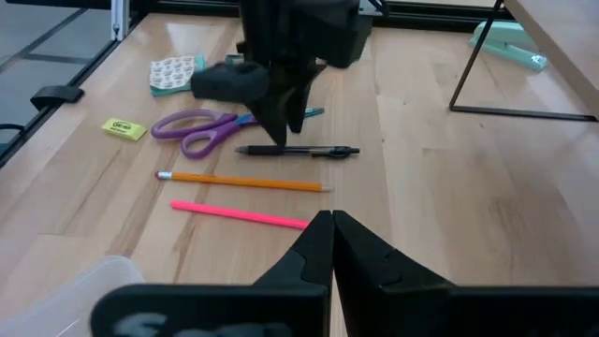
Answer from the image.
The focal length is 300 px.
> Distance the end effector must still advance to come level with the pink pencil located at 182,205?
16.9 cm
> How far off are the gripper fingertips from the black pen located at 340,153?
23.8 cm
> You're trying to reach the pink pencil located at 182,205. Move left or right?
left
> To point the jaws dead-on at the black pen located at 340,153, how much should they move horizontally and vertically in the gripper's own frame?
right: 3.3 cm and down: 4.7 cm
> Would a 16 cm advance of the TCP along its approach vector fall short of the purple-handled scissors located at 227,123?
yes
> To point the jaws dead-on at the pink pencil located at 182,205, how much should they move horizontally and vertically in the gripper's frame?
left: 12.8 cm and down: 8.1 cm
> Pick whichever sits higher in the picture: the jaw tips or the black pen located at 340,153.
the black pen located at 340,153
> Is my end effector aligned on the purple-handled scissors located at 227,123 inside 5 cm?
no
